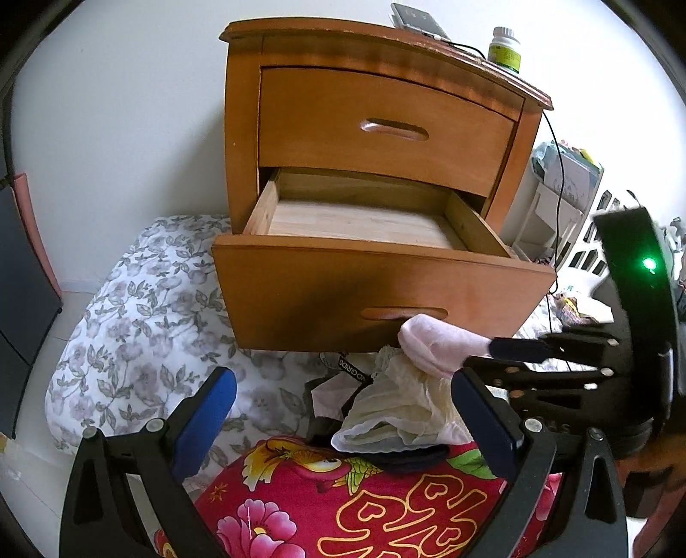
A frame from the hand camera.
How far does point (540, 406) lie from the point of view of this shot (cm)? 9.2 centimeters
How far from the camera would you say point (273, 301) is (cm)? 24.5 centimeters
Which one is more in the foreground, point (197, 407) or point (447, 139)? point (197, 407)
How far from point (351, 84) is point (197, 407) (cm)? 36.4 centimeters
